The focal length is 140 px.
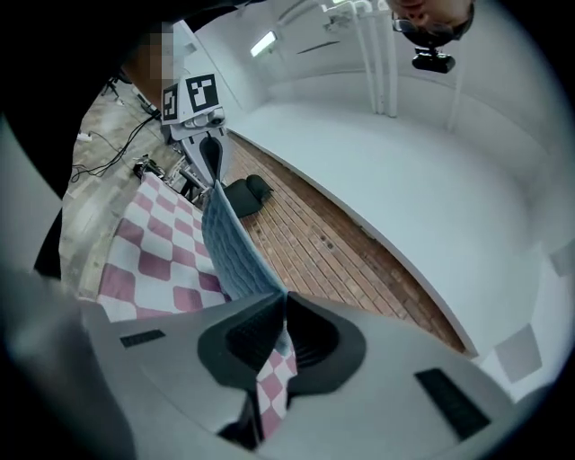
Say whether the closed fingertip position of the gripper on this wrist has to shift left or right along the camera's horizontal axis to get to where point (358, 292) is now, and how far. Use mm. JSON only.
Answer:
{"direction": "right", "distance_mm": 388}

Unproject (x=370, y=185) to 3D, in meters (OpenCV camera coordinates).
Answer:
(0.538, -0.272, 0.794)

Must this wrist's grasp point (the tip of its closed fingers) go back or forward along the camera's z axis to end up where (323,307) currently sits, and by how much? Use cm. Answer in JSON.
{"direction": "back", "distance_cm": 2.9}

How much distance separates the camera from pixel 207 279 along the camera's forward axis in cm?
37.6

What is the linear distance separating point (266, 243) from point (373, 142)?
4.189 ft

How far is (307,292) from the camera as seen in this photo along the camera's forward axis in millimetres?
754

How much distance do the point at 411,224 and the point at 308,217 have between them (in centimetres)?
66.6

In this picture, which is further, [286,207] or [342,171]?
[286,207]

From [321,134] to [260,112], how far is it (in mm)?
2555

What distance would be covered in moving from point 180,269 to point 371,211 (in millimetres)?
902

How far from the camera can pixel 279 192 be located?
1252mm

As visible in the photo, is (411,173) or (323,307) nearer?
(323,307)

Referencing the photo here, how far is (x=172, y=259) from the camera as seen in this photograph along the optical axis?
294 mm

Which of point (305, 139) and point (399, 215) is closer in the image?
point (399, 215)

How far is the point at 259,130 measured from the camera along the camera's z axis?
2010mm

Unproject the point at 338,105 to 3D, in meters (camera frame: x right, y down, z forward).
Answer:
(0.753, -1.856, 1.592)

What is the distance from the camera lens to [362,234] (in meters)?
0.802

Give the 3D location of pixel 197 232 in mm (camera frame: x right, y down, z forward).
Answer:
(-373, 23, 489)

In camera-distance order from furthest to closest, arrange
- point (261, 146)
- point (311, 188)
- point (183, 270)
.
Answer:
point (261, 146)
point (311, 188)
point (183, 270)

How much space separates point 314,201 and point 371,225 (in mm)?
497

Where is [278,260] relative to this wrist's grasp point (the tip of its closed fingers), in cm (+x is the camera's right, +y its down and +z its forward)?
(-7.0, 18.1, 81.8)

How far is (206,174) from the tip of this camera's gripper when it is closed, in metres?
0.228

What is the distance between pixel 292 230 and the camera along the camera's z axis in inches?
39.51

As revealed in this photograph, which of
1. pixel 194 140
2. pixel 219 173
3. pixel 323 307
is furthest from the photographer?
pixel 219 173

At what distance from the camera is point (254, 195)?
118.4 cm

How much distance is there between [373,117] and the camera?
1.179 metres

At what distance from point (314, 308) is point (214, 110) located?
287 mm
